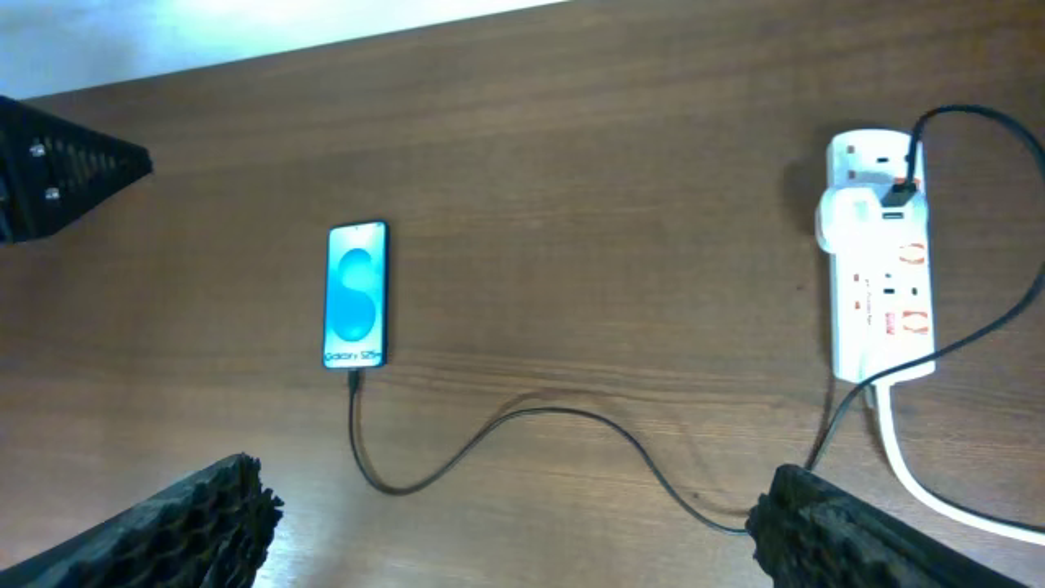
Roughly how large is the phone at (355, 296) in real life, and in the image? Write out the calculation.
Real span ≈ 15.7 cm
Opposite edges: (354, 368), (357, 225)
Apparent span = sqrt((357 - 354)^2 + (368 - 225)^2) = 143 px
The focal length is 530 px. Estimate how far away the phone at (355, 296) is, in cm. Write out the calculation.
Distance from the camera = focal length * real span / apparent span = 530 * 15.7 / 143 = 58.2 cm
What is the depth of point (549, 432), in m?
0.495
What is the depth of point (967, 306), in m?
0.419
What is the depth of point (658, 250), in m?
0.497
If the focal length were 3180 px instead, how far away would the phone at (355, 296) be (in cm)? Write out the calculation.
Distance from the camera = focal length * real span / apparent span = 3180 * 15.7 / 143 = 349.1 cm
